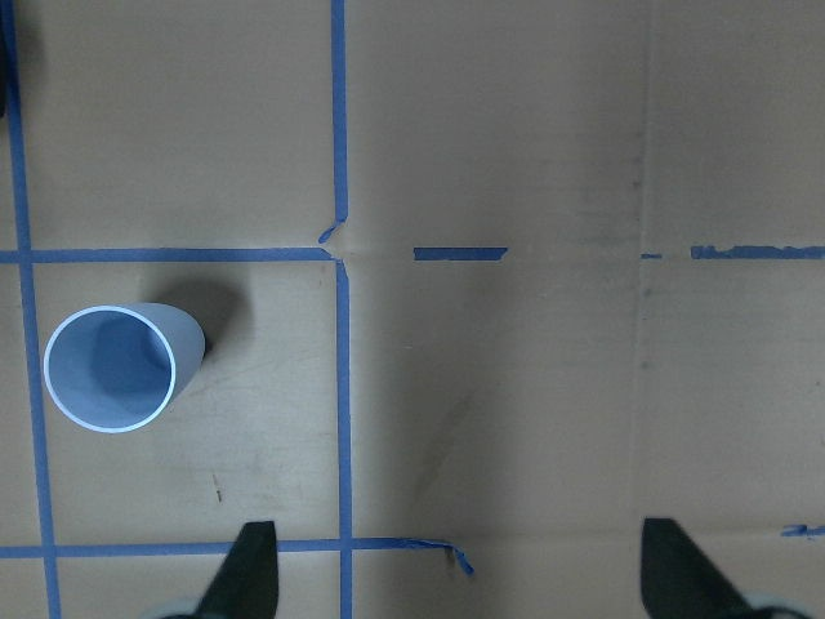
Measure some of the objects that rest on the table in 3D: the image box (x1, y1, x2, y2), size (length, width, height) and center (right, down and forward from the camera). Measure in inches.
1. light blue plastic cup: [44, 303, 205, 433]; [3.1, 3.1, 4.0]; [-7.4, 1.2, 16.5] in

